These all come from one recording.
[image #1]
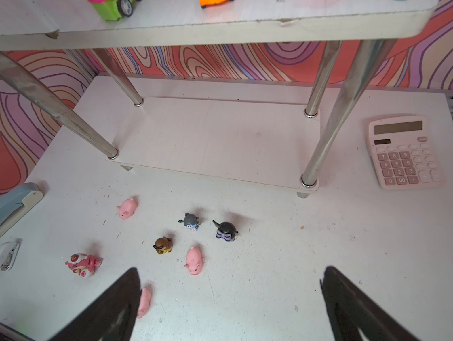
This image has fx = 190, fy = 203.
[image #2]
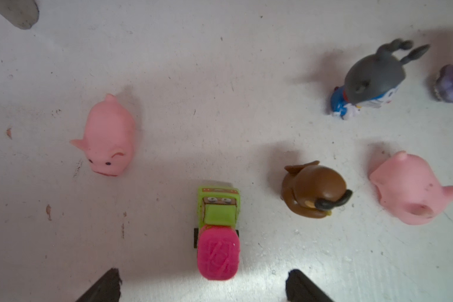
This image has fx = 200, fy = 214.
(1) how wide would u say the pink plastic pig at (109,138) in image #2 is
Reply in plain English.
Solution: Probably around 38 mm.
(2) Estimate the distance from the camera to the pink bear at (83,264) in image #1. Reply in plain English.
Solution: The pink bear at (83,264) in image #1 sits about 405 mm away.
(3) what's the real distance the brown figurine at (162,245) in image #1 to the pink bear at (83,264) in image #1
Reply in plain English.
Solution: About 172 mm, straight-line.
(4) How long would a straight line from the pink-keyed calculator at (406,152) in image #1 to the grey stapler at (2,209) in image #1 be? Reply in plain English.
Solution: Somewhere around 974 mm.
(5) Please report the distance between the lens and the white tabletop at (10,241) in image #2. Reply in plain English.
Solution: 144 mm.
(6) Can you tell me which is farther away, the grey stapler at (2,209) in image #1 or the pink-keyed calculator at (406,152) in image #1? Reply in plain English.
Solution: The grey stapler is farther.
